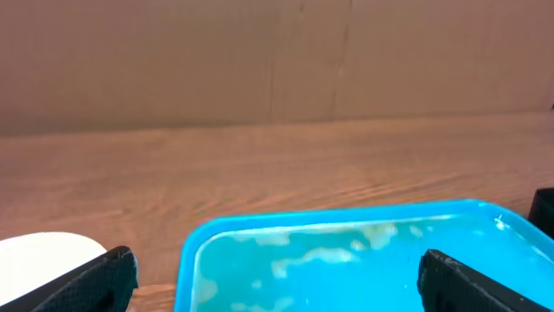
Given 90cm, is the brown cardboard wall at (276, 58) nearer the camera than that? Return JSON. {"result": true}
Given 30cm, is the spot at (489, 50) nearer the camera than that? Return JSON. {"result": false}
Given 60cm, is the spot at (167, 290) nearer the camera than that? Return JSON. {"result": true}
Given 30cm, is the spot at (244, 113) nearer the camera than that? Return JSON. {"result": false}
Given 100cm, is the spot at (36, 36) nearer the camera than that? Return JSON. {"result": true}
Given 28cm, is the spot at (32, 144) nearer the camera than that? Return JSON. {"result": false}
